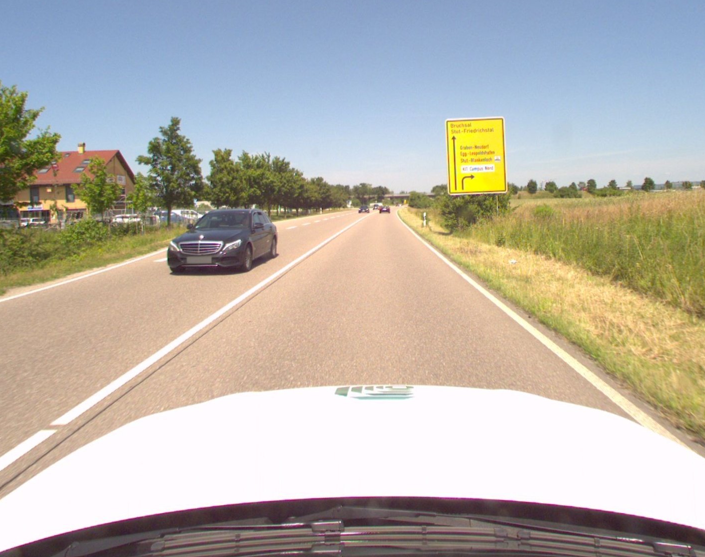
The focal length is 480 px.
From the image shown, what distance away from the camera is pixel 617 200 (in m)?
21.2

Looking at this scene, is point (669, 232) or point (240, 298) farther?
point (669, 232)

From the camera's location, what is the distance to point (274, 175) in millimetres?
62724

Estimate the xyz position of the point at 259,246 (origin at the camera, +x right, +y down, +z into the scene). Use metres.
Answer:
(-2.37, -0.85, 12.53)

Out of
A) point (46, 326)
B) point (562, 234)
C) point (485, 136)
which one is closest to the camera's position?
point (46, 326)

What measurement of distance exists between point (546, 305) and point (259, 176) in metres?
51.3

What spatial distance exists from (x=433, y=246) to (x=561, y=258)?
6.48 metres

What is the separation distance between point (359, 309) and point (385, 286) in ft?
6.36

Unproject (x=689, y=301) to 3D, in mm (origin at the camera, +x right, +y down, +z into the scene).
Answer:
(4591, 300, 6580)

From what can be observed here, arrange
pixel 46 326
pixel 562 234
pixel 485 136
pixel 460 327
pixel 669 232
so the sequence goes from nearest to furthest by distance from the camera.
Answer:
pixel 460 327
pixel 46 326
pixel 669 232
pixel 562 234
pixel 485 136

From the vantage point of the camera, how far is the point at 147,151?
33.7 m

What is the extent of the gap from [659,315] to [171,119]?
34.7 metres

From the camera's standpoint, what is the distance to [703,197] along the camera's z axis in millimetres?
12744

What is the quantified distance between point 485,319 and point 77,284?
26.4 ft

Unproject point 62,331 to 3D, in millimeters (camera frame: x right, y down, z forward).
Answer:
(-3574, 609, 6288)

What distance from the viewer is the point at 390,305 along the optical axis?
7.27 meters

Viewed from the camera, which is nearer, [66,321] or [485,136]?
[66,321]

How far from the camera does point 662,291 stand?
726 centimetres

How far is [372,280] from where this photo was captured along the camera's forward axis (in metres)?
9.73

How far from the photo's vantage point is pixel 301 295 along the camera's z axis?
327 inches

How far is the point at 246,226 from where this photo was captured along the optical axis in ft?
41.6

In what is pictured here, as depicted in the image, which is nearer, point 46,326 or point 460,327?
point 460,327

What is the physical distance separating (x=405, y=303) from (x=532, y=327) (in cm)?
209
